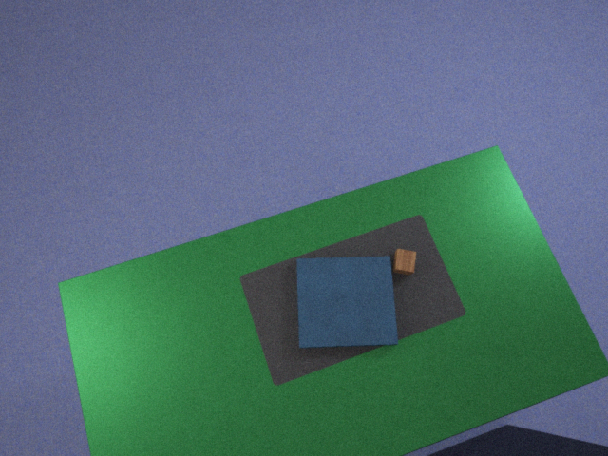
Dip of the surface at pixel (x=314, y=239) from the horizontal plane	0 degrees
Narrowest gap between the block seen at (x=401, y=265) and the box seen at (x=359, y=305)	0.7 cm
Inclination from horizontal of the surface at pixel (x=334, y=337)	0 degrees
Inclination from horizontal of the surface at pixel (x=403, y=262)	0 degrees
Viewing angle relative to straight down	18 degrees
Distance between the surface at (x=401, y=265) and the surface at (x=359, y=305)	13.0 cm
